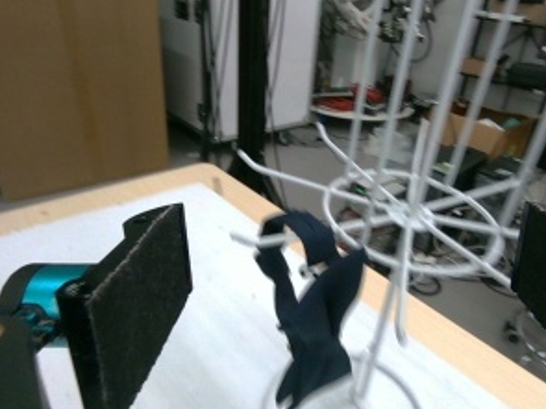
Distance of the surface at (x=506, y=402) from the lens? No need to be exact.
Looks like 35 cm.

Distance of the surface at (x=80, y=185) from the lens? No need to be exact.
Looks like 206 cm.

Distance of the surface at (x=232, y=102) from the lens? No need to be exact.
Looks like 214 cm.

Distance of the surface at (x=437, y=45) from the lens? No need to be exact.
Looks like 306 cm.

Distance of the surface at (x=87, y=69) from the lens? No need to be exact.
Looks like 183 cm.

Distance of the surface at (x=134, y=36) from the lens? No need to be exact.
Looks like 188 cm.

